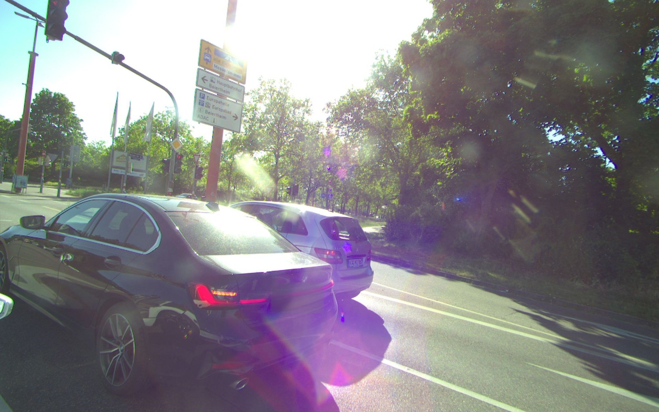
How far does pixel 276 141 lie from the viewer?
32988 millimetres

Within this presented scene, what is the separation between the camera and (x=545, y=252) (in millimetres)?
12045

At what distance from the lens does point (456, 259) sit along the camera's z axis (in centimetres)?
1349

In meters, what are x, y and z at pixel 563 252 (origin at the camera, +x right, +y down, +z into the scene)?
(8.03, 1.23, 11.69)

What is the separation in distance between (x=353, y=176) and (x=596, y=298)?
22636 millimetres

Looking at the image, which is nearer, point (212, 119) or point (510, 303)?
point (510, 303)

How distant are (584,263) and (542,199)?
4.85 m

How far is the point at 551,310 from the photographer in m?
8.17

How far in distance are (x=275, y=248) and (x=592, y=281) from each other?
11.7m

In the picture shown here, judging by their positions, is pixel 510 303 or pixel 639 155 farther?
pixel 639 155

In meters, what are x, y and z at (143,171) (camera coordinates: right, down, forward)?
(-19.42, -4.41, 35.10)

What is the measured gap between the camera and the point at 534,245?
12.4 m

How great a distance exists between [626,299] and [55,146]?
69456 millimetres

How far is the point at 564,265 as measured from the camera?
11.2 metres

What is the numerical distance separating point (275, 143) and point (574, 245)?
89.3 ft

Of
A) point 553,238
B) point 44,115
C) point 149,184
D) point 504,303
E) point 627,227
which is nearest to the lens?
point 504,303

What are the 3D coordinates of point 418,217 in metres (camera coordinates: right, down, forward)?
(4.33, 0.08, 16.70)

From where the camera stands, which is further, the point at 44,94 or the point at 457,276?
the point at 44,94

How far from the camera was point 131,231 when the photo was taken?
110 inches

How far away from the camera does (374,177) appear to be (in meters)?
28.1

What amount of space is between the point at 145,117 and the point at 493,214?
38791 mm

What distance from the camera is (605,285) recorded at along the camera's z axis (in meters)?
10.4

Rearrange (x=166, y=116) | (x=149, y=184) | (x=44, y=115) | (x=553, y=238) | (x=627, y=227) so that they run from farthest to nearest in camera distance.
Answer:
(x=149, y=184)
(x=44, y=115)
(x=166, y=116)
(x=627, y=227)
(x=553, y=238)
